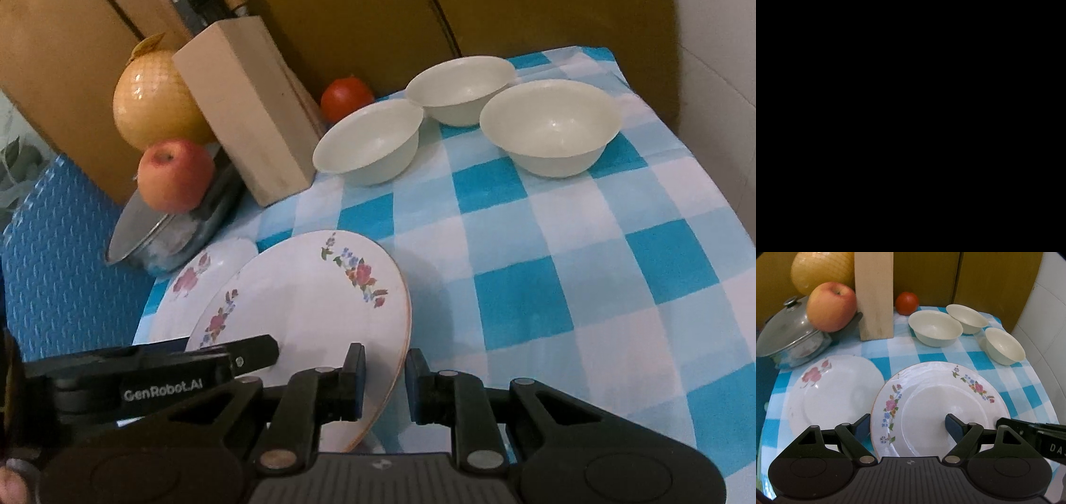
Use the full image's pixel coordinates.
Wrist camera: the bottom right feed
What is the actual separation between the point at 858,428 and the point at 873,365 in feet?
0.48

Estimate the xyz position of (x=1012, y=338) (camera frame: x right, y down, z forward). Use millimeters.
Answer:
(267, -116, 293)

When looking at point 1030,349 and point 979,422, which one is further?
point 1030,349

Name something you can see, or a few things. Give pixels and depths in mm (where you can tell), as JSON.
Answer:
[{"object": "tomato", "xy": [907, 303], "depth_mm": 337}, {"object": "wooden knife block", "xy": [874, 296], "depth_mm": 234}, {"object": "apple", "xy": [831, 306], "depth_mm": 152}, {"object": "yellow pomelo", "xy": [821, 269]}, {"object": "red flower", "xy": [813, 374], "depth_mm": 224}]

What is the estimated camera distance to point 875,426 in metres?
0.13

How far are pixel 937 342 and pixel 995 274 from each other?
368mm

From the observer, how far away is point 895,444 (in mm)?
133

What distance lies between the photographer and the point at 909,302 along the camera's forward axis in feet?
1.10

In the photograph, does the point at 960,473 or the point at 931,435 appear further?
the point at 931,435

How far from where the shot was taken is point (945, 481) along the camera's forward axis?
0.05m

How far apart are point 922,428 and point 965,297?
0.45 m

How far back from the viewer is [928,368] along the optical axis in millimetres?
178

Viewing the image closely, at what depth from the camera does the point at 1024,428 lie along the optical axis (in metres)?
0.13

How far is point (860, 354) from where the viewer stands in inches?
10.84

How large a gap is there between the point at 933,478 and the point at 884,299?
0.932 feet

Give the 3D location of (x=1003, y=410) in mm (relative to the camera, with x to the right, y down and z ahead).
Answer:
(119, 34, 154)

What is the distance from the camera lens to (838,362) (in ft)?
0.80

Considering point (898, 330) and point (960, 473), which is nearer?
point (960, 473)
